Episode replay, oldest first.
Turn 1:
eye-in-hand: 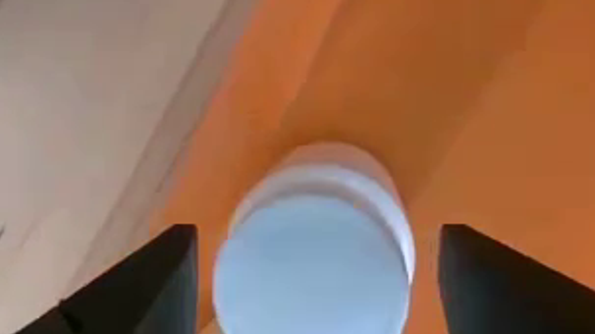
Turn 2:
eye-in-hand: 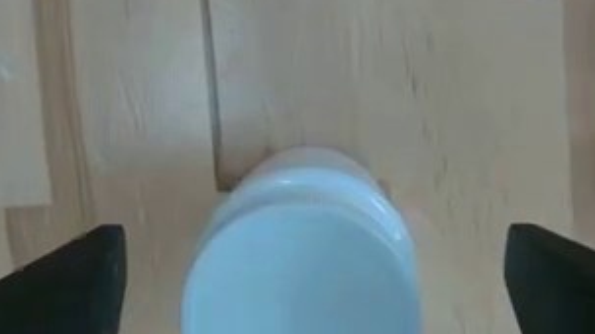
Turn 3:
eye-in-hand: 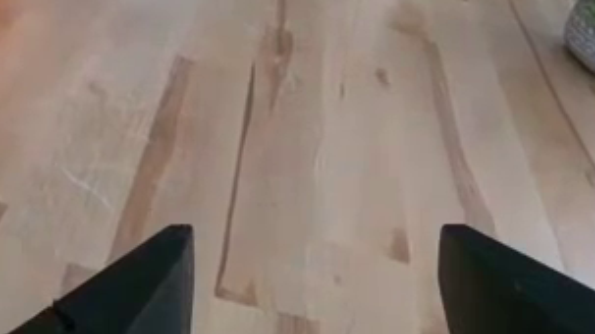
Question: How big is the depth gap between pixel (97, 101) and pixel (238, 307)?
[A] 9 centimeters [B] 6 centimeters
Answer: [B] 6 centimeters

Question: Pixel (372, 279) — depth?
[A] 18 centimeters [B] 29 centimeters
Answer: [B] 29 centimeters

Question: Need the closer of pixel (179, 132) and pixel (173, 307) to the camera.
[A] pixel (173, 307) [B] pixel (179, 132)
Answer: [A] pixel (173, 307)

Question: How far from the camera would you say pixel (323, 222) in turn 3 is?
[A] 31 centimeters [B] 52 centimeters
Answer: [A] 31 centimeters

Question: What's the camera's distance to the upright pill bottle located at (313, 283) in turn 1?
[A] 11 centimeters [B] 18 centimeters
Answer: [A] 11 centimeters

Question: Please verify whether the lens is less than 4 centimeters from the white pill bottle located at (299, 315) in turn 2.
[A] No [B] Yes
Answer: [A] No

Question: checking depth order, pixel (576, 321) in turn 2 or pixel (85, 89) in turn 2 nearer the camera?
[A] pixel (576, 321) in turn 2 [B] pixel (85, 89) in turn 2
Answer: [A] pixel (576, 321) in turn 2

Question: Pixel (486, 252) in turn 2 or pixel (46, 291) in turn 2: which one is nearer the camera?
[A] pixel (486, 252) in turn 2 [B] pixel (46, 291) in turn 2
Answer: [B] pixel (46, 291) in turn 2

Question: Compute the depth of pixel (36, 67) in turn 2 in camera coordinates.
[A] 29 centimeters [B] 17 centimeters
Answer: [B] 17 centimeters

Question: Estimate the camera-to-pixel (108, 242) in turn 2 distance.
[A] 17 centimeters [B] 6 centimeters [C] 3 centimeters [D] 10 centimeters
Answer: [D] 10 centimeters

